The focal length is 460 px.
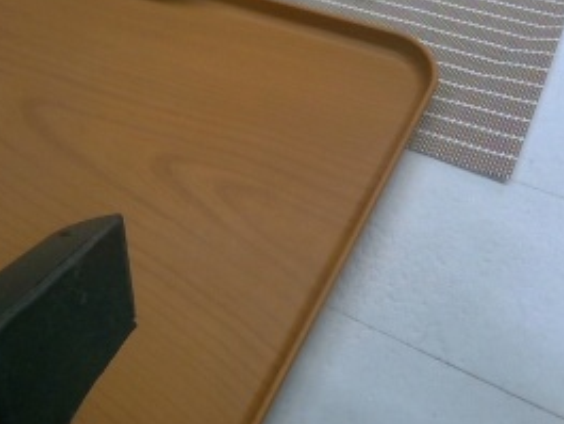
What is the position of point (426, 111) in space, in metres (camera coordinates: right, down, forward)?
(0.075, -0.052, 0.233)

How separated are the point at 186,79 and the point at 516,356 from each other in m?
0.215

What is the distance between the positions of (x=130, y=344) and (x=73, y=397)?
4.91 inches

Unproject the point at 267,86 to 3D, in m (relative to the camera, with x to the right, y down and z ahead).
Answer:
(-0.008, -0.069, 0.253)

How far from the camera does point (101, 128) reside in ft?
0.838

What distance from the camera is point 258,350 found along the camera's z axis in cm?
18.3

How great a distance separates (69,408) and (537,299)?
6.80 inches

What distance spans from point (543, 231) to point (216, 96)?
17.7 centimetres

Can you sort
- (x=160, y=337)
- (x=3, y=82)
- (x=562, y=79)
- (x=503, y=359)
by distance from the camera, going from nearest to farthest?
(x=503, y=359) < (x=160, y=337) < (x=562, y=79) < (x=3, y=82)

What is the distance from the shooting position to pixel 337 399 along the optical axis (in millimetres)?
172

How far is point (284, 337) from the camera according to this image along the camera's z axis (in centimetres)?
18.3

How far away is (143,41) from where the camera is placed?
0.287 m

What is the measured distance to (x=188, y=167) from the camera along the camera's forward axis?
0.766ft

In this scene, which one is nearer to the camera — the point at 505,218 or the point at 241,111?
the point at 505,218

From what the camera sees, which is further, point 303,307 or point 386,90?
point 386,90

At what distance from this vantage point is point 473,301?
0.600 ft

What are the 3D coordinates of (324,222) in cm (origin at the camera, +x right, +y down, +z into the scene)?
(1.9, 0.5, 20.7)

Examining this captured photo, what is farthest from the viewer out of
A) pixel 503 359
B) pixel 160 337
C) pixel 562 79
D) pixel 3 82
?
pixel 3 82

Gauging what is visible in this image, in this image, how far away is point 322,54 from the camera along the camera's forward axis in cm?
25.9

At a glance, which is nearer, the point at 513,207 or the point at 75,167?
the point at 513,207

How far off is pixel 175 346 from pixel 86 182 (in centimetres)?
10.1

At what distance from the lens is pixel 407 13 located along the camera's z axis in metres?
0.273

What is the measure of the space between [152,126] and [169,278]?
3.51 inches
